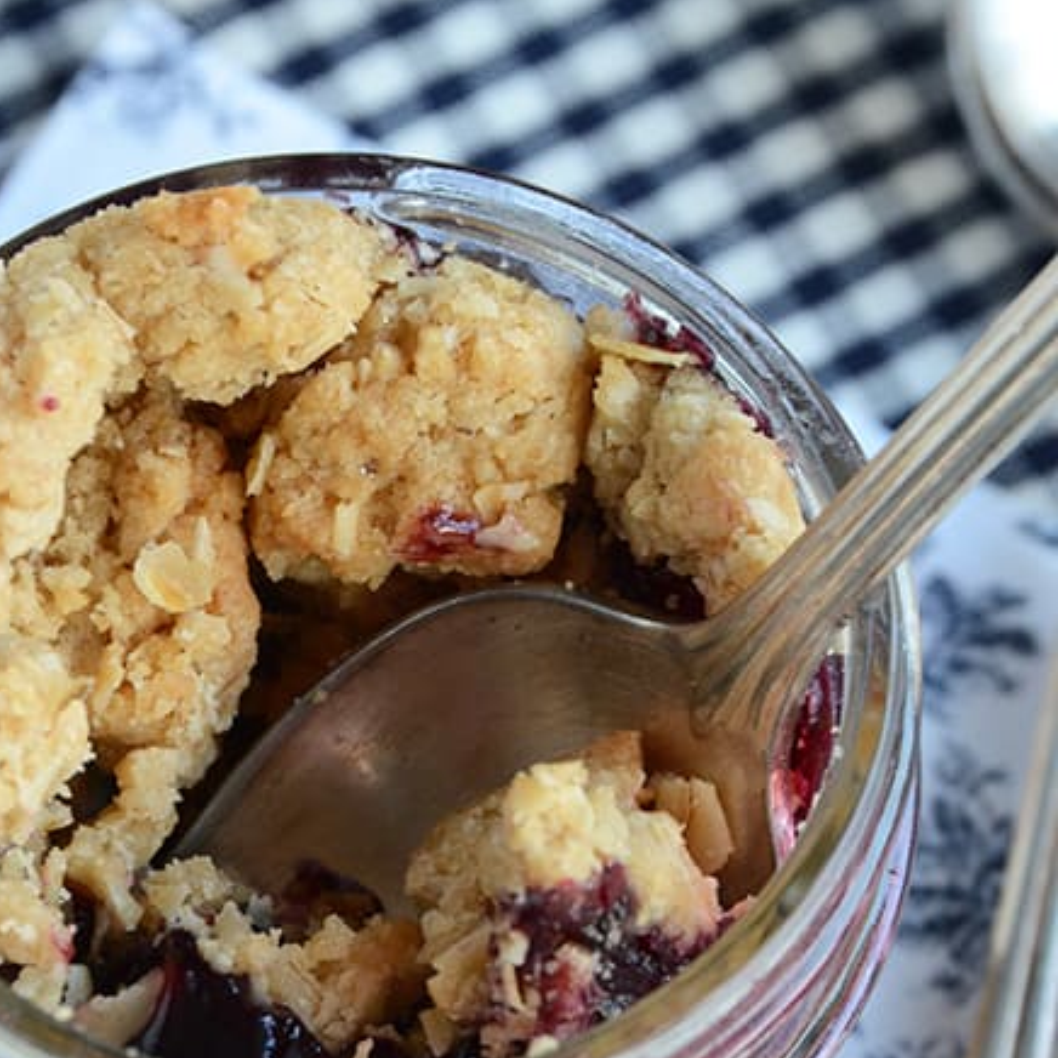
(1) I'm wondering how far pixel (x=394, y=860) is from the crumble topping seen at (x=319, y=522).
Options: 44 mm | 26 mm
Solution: 26 mm
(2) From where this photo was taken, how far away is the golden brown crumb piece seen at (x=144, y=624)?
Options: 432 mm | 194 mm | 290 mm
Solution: 290 mm
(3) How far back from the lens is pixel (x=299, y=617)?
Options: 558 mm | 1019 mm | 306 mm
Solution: 306 mm
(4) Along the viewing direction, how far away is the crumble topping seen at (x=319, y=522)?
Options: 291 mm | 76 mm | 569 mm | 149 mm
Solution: 291 mm
